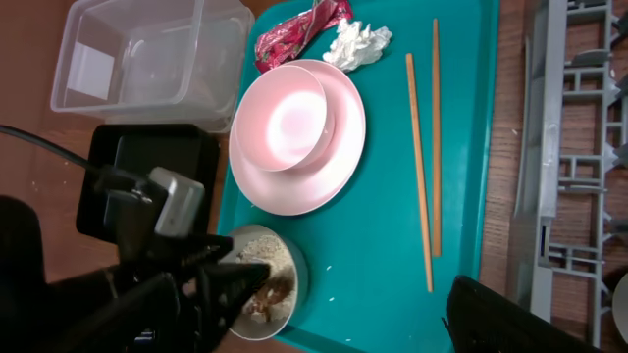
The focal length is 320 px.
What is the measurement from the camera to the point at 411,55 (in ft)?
1.100

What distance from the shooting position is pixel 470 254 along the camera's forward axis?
28.2 centimetres

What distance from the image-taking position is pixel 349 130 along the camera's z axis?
34.4 cm

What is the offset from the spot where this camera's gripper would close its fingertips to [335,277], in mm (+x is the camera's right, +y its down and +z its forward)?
(26, 76, 249)

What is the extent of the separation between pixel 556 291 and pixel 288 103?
316 mm

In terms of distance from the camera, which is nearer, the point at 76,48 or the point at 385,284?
the point at 385,284

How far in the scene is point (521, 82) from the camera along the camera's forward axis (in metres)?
0.287

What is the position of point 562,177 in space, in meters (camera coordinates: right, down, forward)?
(0.201, 0.002, 0.252)

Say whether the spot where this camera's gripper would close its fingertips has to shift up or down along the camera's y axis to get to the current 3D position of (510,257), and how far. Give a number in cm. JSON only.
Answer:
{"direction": "down", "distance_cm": 3.4}

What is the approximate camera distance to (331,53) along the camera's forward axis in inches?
14.30

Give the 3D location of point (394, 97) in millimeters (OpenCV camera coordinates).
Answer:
(90, -83, 341)

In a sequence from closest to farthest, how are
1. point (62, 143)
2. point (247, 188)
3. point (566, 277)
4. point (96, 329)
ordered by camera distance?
point (96, 329)
point (566, 277)
point (247, 188)
point (62, 143)

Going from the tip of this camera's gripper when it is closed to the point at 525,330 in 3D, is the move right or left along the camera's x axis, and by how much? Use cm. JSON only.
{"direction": "right", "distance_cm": 4.3}

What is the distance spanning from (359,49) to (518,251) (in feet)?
0.797

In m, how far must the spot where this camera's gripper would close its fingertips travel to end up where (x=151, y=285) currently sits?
0.044

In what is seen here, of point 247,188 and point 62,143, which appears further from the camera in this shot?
point 62,143

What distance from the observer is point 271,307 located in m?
0.349

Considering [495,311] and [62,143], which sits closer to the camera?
[495,311]

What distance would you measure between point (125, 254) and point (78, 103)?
44.0 centimetres

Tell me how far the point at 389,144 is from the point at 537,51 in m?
0.146

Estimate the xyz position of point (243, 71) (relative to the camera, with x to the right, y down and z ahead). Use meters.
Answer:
(-0.093, -0.144, 0.440)

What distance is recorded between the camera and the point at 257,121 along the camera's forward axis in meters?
0.390

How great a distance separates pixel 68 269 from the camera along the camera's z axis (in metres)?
0.599

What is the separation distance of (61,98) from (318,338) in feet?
1.751

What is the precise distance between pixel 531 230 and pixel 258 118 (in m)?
0.298

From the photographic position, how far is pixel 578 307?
0.809ft

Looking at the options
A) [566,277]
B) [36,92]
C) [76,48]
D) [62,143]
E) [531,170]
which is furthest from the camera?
[36,92]
